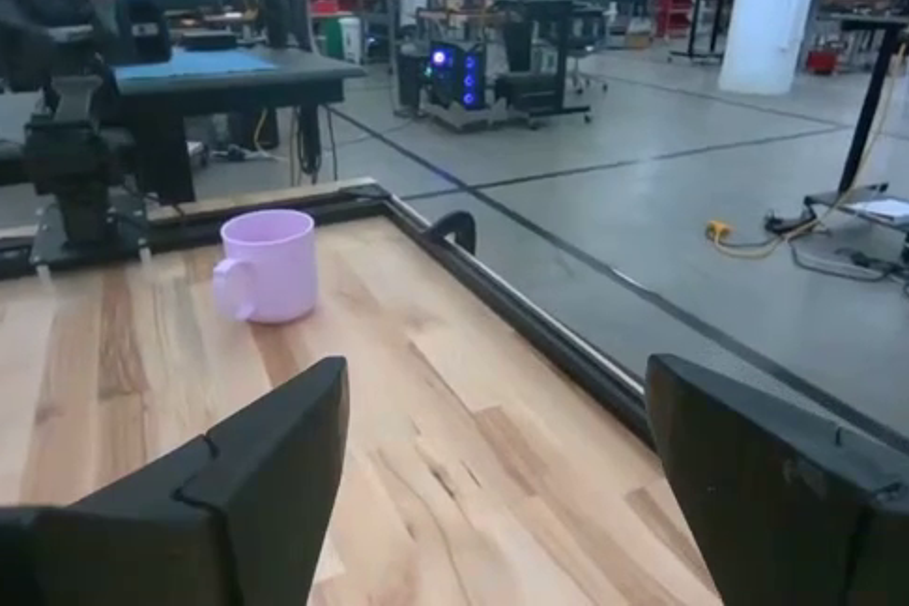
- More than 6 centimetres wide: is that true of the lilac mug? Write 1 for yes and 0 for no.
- 1
